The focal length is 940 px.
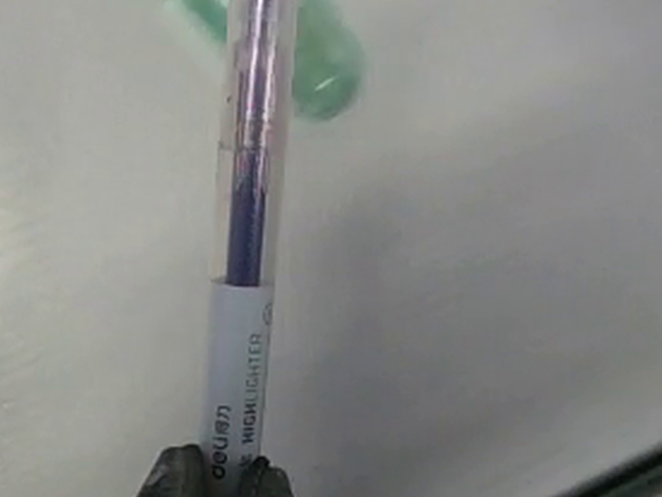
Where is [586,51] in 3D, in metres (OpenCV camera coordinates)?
(0.061, -0.047, 0.239)

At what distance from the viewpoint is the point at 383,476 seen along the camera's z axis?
0.727 feet

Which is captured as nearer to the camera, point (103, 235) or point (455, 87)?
point (103, 235)

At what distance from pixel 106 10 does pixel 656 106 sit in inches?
5.27

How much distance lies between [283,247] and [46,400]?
0.06 meters

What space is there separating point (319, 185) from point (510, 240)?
0.160ft

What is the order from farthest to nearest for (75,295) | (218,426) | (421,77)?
(421,77) > (75,295) > (218,426)

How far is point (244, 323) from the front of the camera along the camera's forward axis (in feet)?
0.42

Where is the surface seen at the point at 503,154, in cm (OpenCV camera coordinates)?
(4.1, -2.2, 23.2)

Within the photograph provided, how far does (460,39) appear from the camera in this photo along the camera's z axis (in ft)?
0.76

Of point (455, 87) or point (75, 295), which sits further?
point (455, 87)

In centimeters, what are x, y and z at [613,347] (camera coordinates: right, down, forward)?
(7.0, 2.5, 23.8)

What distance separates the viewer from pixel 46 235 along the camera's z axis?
0.20 meters

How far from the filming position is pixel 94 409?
0.673 feet

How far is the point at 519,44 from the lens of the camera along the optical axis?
0.23 metres

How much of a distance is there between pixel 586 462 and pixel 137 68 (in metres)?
0.14

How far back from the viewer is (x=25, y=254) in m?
0.20

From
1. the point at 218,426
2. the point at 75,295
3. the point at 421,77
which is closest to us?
the point at 218,426

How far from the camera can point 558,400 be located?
23.4 centimetres

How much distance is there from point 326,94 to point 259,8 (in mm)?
87

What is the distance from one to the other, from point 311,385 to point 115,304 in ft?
0.16

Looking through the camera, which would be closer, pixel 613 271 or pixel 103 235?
pixel 103 235

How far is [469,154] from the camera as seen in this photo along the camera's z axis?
0.23m
